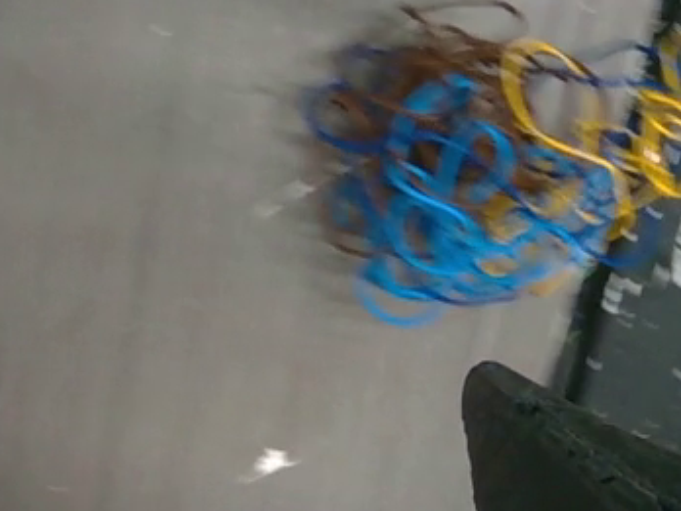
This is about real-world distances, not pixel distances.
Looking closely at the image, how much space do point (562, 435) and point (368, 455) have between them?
0.23 metres

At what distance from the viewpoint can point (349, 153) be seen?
0.31 metres

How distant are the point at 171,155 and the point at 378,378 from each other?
0.12 m

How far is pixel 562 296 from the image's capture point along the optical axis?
0.34m

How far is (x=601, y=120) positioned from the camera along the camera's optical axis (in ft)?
1.09

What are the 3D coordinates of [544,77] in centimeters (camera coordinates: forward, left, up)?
(32.4, -7.4, 6.5)

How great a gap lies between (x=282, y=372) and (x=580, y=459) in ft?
0.74

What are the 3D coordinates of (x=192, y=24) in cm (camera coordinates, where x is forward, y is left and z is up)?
(29.4, 5.2, 8.1)

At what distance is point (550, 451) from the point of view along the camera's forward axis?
110 millimetres

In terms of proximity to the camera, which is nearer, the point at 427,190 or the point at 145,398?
the point at 427,190

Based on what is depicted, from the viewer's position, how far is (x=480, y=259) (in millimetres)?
283

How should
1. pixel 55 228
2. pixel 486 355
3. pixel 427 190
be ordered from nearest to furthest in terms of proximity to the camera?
pixel 427 190 → pixel 55 228 → pixel 486 355

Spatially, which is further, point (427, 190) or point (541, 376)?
point (541, 376)

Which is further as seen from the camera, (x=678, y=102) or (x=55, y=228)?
(x=678, y=102)

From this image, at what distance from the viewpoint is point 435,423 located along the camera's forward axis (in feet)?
1.11

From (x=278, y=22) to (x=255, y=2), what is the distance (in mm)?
11

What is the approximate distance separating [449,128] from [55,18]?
139mm

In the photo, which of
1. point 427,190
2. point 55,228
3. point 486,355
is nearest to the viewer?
point 427,190

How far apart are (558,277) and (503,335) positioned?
0.101 feet

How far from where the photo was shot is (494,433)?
133 mm

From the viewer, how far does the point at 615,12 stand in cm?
32.5

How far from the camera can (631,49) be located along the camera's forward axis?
329mm

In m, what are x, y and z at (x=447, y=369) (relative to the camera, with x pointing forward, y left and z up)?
(0.335, -0.040, -0.044)
